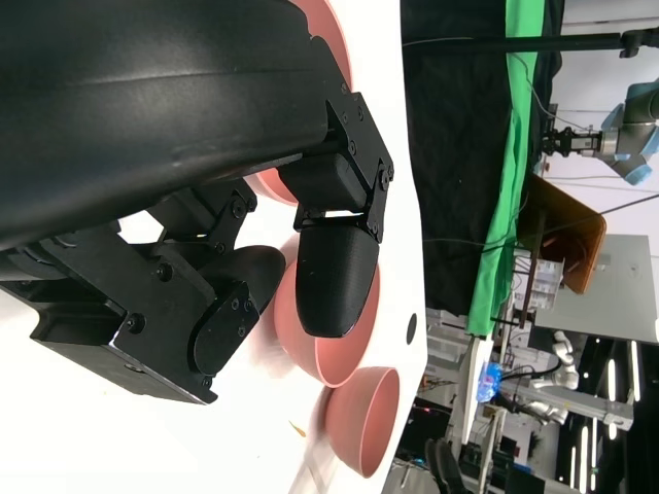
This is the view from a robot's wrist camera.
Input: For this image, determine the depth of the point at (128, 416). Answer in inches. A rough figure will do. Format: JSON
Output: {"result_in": 8}
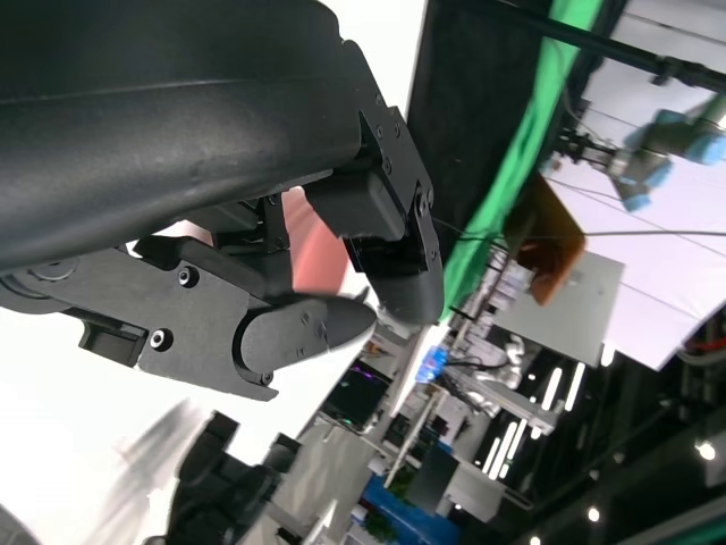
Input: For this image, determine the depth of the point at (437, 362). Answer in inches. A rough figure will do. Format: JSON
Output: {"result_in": 65}
